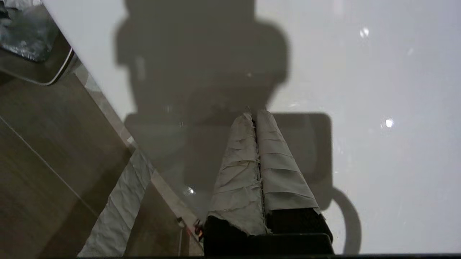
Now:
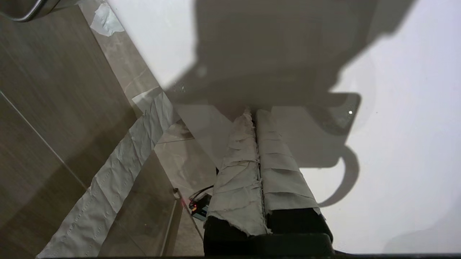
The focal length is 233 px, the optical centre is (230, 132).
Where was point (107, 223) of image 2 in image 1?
[124, 237]
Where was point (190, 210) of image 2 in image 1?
[196, 236]
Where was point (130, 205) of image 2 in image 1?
[140, 233]
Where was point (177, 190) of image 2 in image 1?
[181, 218]
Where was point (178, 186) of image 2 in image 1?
[181, 215]
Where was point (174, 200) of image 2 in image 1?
[179, 229]
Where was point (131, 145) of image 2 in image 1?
[133, 172]
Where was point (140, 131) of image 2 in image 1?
[138, 159]
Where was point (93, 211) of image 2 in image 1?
[112, 225]
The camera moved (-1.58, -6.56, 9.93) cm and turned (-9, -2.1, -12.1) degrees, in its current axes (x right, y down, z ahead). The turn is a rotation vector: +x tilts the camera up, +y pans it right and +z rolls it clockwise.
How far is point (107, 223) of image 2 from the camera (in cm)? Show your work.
Same point in image 1: (124, 237)
Lens distortion: small
Without the rotation = (124, 237) rotated by (9, 2.1, 12.1) degrees = (124, 173)
Disparity in y = 173 − 223 = -50 px
Pixels from centre = 173 − 132 = 41 px
Depth = (focal length × move down − pixels from centre × move ahead) / disparity = (233 × (-6.56) − 41 × 9.93) / (-50) = (-1528.48 − 407.13) / (-50) = -1935.61 / (-50) = 38.7 cm
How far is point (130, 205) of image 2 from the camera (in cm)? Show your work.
Same point in image 1: (140, 233)
Lens distortion: small
Without the rotation = (140, 233) rotated by (9, 2.1, 12.1) degrees = (139, 173)
Disparity in y = 173 − 205 = -32 px
Pixels from centre = 173 − 132 = 41 px
Depth = (focal length × move down − pixels from centre × move ahead) / disparity = (233 × (-6.56) − 41 × 9.93) / (-32) = (-1528.48 − 407.13) / (-32) = -1935.61 / (-32) = 60.5 cm
